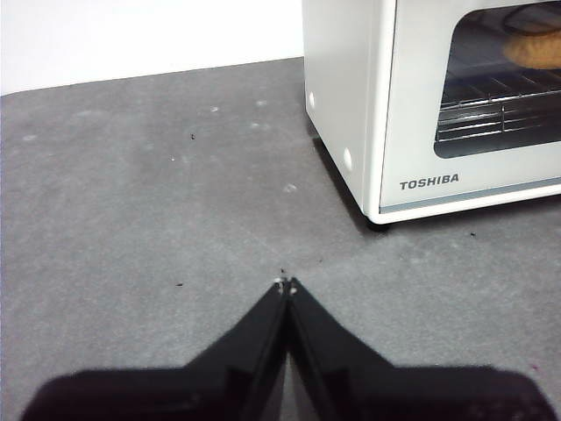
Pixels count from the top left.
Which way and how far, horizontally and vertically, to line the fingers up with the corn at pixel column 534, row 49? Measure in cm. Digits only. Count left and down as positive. (-15, -8)
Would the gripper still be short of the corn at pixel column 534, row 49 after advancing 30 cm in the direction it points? no
